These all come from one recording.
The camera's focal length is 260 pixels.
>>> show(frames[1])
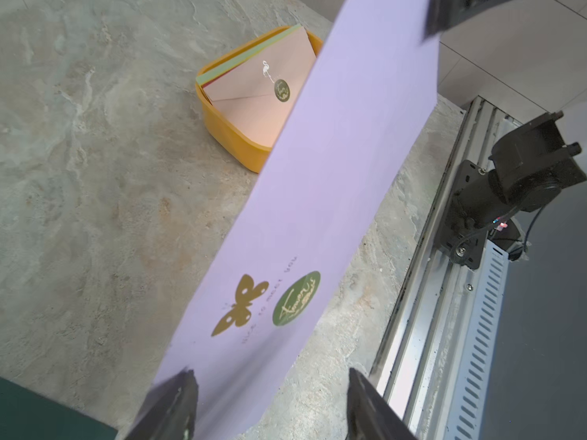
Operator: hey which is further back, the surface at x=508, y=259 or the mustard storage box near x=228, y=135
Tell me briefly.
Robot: I think the surface at x=508, y=259.
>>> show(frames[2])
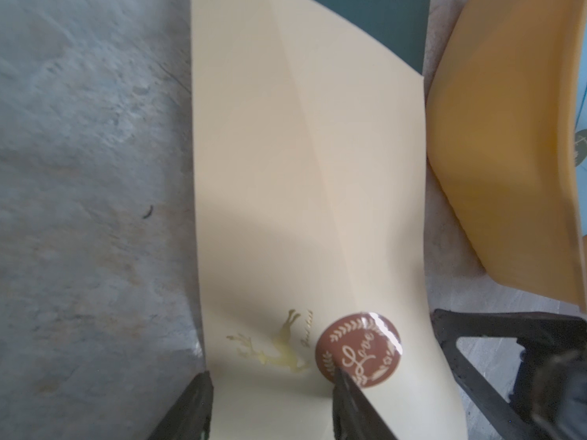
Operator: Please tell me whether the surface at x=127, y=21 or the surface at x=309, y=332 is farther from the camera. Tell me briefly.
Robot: The surface at x=309, y=332, by depth.
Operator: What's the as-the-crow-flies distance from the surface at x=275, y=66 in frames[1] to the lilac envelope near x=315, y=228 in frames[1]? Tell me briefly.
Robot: approx 13.3 in
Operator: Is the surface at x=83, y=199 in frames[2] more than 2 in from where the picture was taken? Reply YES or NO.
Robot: YES
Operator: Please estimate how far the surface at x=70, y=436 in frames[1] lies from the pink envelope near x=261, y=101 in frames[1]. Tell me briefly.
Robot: ~15.5 in
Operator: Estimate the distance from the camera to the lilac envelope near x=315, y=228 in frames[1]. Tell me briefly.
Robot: Depth: 4.4 in.
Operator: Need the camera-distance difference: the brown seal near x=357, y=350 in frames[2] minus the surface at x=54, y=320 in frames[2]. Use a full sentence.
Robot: The brown seal near x=357, y=350 in frames[2] is farther by 1.6 in.
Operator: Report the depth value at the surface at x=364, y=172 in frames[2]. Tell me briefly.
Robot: It's roughly 4.3 in from the lens.
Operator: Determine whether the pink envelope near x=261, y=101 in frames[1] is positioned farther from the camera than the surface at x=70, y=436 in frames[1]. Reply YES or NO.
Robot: YES
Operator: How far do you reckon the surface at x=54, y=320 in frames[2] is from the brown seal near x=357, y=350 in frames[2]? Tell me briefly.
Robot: Roughly 3.9 in in a straight line.
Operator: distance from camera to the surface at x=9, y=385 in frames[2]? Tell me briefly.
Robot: It's 2.3 in away.
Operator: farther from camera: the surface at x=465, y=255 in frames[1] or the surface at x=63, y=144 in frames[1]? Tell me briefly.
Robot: The surface at x=465, y=255 in frames[1], it's more distant.
